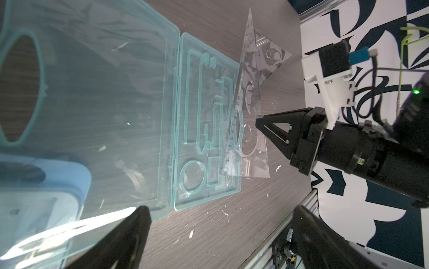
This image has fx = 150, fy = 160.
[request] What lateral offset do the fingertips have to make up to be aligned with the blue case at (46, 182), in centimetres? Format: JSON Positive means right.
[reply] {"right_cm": -16}
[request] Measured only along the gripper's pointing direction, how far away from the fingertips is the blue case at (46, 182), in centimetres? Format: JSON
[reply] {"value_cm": 4}
